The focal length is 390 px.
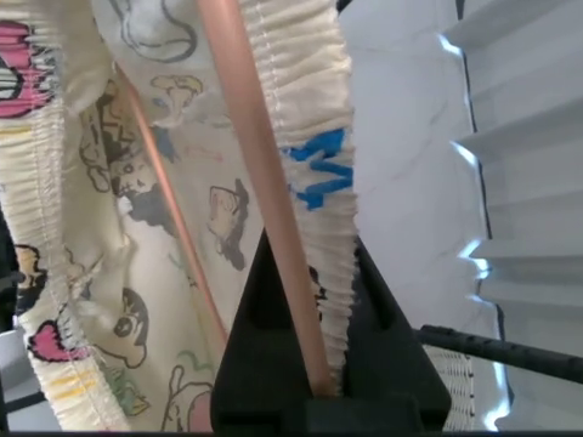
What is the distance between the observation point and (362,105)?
1301 millimetres

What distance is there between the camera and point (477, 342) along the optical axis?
0.653 metres

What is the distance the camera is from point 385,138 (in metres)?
1.334

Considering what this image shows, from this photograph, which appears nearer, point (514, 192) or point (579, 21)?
point (579, 21)

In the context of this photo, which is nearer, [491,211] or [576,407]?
[576,407]

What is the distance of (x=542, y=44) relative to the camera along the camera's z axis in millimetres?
1259

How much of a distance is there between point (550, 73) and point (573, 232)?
0.494 m

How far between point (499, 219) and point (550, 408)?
2.108 ft

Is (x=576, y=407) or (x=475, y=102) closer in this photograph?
(x=576, y=407)

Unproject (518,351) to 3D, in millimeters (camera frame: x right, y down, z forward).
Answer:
(332, 196, 591)

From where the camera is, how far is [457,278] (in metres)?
1.416

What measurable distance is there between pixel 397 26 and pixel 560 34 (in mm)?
489

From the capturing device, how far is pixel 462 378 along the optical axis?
825mm

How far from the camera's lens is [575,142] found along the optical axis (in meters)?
1.203

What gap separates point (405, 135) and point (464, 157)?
27.8 centimetres

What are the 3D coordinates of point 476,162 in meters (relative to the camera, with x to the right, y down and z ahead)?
(0.689, -0.211, 1.499)

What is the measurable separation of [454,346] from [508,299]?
2.630ft

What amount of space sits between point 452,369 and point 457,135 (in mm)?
928

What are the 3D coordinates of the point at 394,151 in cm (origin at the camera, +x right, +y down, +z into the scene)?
(34.4, -22.7, 134.5)

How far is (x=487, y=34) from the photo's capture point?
1.396 meters

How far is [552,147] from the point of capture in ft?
4.153
